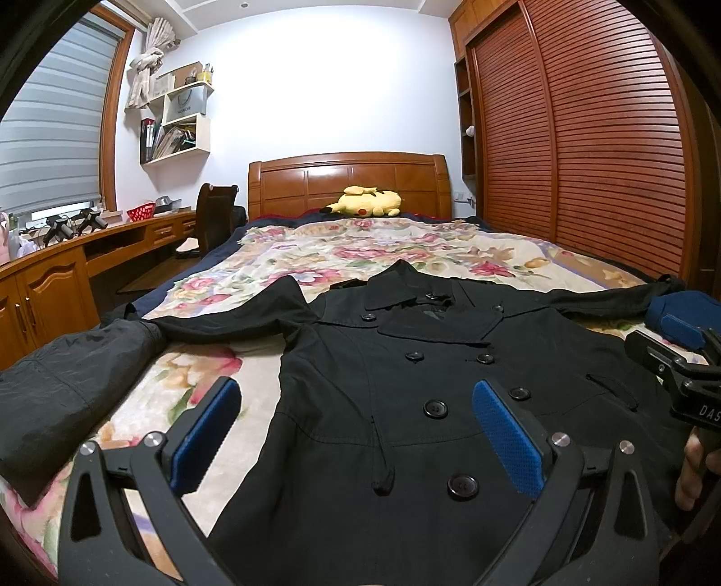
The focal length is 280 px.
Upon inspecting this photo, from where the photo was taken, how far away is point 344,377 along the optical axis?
30.6cm

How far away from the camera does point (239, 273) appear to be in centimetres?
80.4

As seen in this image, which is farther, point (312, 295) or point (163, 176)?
point (163, 176)

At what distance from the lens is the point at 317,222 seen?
1563 millimetres

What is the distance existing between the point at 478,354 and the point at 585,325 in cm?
25.2

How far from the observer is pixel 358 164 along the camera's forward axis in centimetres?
177.1

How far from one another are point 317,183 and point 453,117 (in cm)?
120.4

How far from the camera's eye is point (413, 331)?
1.336 feet

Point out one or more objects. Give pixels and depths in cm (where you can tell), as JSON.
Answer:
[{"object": "dark grey padded garment", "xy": [68, 379]}, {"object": "slatted wardrobe", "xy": [586, 158]}, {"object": "black double-breasted coat", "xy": [419, 397], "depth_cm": 26.7}, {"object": "yellow plush toy", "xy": [365, 203], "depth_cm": 162.3}, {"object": "wooden desk", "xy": [45, 280]}, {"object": "floral bedspread", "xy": [361, 253]}]

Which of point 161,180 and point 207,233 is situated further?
point 161,180

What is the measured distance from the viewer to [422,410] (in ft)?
0.809

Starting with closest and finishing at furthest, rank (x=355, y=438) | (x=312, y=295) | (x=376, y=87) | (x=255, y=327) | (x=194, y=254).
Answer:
(x=355, y=438), (x=255, y=327), (x=312, y=295), (x=194, y=254), (x=376, y=87)

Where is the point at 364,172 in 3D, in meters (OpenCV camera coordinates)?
(0.048, -0.887, 1.779)

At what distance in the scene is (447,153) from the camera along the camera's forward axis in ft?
6.049

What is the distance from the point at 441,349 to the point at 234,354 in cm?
29.2

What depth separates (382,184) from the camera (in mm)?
1795

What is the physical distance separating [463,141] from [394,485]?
2.253 m

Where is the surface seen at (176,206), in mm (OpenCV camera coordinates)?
(-1424, -743, 1744)
